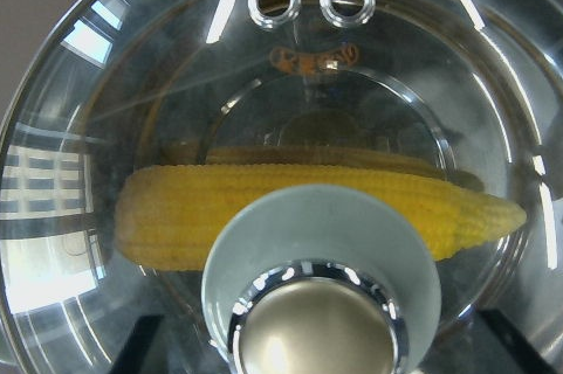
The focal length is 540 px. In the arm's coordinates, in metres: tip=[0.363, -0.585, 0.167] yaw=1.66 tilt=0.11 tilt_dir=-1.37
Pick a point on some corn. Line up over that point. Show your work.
Corn: at (174, 209)
Going straight down, the gripper lands at: (316, 326)
Error right in the picture: about -0.063 m
Error up in the picture: about 0.017 m
Picture right, in the arm's axes = (cos(yaw), sin(yaw)) = (cos(1.66), sin(1.66)) = (-0.089, 0.996)
Picture up, in the arm's axes = (-sin(yaw), cos(yaw)) = (-0.996, -0.089)
Move = error right * picture right + error up * picture up = -0.063 * (-0.089, 0.996) + 0.017 * (-0.996, -0.089) = (-0.011, -0.064) m
Target = tip + move = (0.363, -0.585) + (-0.011, -0.064) = (0.352, -0.649) m
Distance to move = sqrt((-0.011)^2 + (-0.064)^2) = 0.065 m
Lined up already (within 0.02 m)? 0.065 >= 0.02, so no
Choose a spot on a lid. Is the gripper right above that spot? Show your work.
Lid: at (270, 80)
Going straight down, the gripper lands at: (316, 326)
Error right in the picture: about -0.026 m
Error up in the picture: about 0.071 m
Picture right, in the arm's axes = (cos(yaw), sin(yaw)) = (cos(1.66), sin(1.66)) = (-0.089, 0.996)
Picture up, in the arm's axes = (-sin(yaw), cos(yaw)) = (-0.996, -0.089)
Move = error right * picture right + error up * picture up = -0.026 * (-0.089, 0.996) + 0.071 * (-0.996, -0.089) = (-0.068, -0.032) m
Target = tip + move = (0.363, -0.585) + (-0.068, -0.032) = (0.295, -0.617) m
Distance to move = sqrt((-0.068)^2 + (-0.032)^2) = 0.075 m
Lined up (within 0.02 m)? 0.075 >= 0.02, so no
